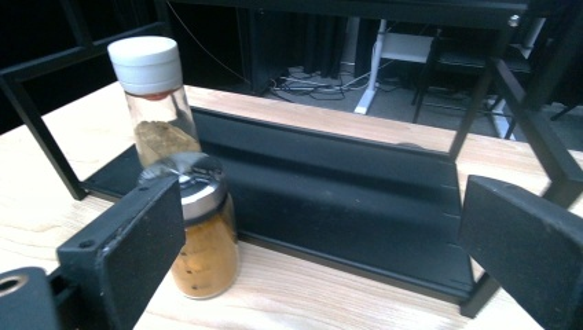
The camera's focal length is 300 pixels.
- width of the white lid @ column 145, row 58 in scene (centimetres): 5
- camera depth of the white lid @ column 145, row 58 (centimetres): 24
